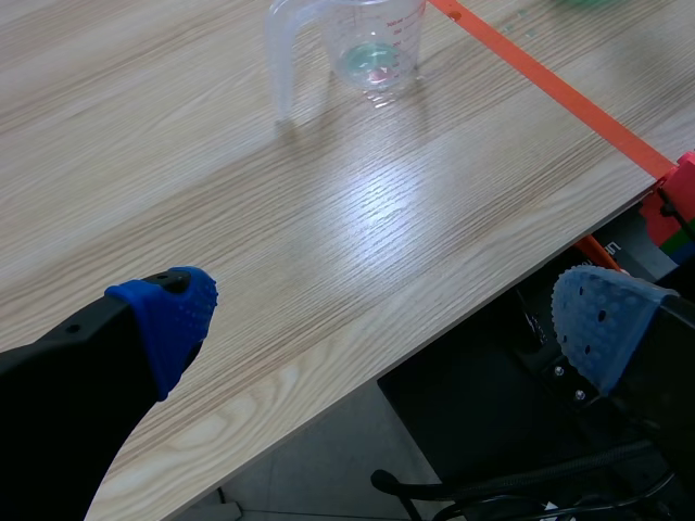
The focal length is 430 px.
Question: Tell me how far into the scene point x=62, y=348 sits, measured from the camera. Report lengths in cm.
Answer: Estimated at 6.9 centimeters.

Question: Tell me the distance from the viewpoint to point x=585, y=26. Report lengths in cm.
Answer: The depth is 36.7 centimeters.

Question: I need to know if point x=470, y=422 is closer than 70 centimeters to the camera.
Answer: yep

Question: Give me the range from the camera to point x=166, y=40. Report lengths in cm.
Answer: About 41.1 centimeters from the camera.

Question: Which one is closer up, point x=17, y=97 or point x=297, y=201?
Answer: Point x=297, y=201.

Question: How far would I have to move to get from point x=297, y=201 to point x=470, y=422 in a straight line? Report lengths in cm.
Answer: Roughly 30.6 centimeters in a straight line.

